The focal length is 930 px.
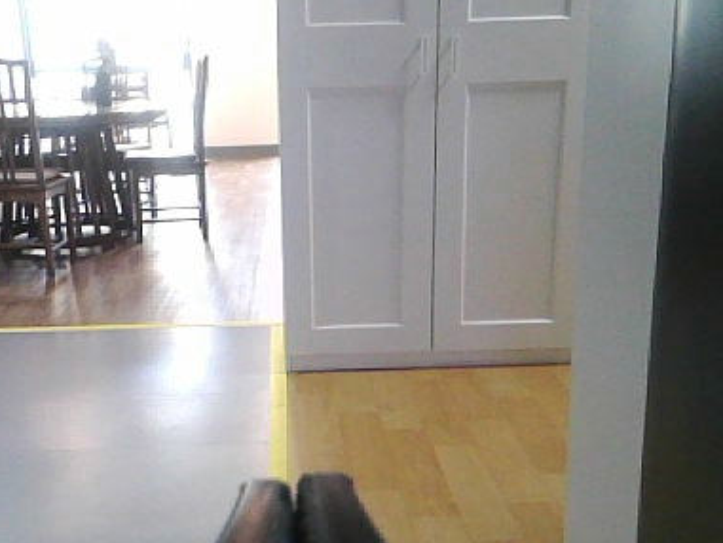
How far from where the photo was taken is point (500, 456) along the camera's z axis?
224.7 centimetres

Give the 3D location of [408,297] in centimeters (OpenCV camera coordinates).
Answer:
(14.0, 7.9, 280.0)

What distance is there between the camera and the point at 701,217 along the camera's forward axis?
0.988m

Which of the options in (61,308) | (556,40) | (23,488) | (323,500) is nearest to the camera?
(323,500)

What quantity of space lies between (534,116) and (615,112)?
130.3 centimetres

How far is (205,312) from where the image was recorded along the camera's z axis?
344.3 centimetres

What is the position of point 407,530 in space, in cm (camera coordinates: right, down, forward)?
(9.4, 54.1, 192.7)

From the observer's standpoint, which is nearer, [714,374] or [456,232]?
[714,374]

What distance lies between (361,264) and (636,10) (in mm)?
1548

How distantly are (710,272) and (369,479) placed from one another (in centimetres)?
131.0

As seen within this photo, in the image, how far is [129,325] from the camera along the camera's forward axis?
3.286 meters

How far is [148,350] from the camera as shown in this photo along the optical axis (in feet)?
9.875

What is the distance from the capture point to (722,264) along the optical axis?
3.104 feet

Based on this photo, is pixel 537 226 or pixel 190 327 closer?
pixel 537 226

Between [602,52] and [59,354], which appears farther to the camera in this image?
[59,354]

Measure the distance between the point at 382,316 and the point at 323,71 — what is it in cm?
74.3

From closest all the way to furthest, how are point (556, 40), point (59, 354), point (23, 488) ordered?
point (23, 488), point (556, 40), point (59, 354)

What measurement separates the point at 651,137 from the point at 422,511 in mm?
1056

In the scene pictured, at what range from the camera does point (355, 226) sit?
2737 millimetres

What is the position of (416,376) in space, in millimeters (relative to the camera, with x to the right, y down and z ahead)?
(162, 315, 2769)

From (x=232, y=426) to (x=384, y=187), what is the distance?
0.825 meters

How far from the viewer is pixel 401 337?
282.2cm

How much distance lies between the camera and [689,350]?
1.031 m
